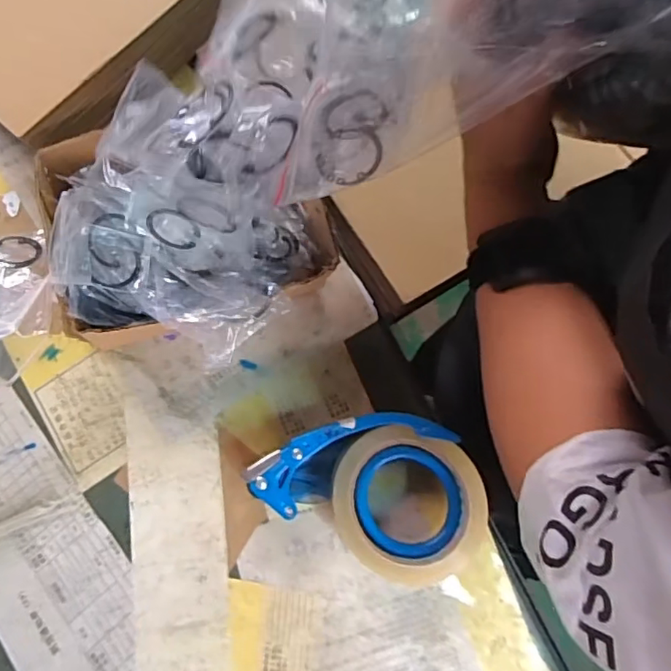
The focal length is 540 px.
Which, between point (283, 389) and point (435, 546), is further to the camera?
point (283, 389)

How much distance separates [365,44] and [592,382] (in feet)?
0.705

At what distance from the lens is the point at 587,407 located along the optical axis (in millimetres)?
300

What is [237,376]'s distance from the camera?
0.457 metres

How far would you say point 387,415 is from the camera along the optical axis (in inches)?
16.57

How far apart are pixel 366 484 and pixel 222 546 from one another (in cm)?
12.5

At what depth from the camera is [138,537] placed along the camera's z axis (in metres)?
0.428

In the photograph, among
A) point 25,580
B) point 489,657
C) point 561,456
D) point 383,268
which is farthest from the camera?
point 383,268

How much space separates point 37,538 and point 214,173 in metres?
0.318

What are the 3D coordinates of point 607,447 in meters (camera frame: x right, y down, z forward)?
(0.123, 0.049, 0.291)

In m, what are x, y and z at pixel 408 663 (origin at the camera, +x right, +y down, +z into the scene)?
(0.045, 0.232, 0.445)

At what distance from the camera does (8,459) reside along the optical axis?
0.418m

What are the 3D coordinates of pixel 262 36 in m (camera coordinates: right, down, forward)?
(-0.045, -0.186, 0.310)

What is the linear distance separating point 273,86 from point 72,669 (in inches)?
17.42

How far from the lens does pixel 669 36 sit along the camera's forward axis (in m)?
0.271

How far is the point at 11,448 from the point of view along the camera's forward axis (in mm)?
420

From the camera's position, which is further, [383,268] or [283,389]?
[383,268]

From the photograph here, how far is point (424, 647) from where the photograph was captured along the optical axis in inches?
17.72

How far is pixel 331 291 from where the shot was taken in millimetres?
485

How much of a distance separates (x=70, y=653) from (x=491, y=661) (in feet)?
1.009

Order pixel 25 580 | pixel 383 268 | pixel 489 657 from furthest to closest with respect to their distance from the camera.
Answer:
pixel 383 268
pixel 489 657
pixel 25 580

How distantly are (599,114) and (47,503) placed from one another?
47.7 cm

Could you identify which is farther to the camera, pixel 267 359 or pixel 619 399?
pixel 267 359
